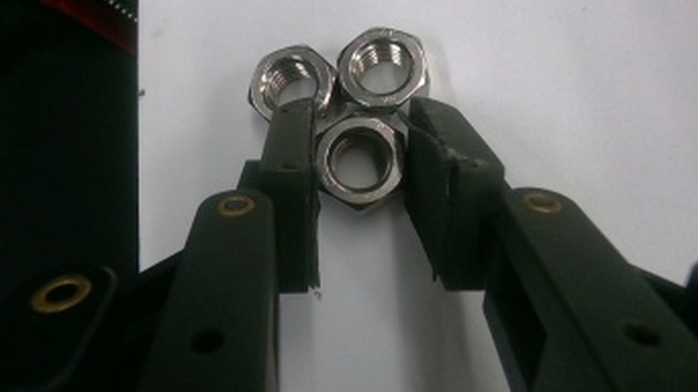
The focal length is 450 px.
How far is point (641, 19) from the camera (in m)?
0.108
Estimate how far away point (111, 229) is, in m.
0.131
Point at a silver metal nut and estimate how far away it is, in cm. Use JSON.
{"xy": [362, 131], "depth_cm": 9.0}
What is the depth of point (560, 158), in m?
0.102
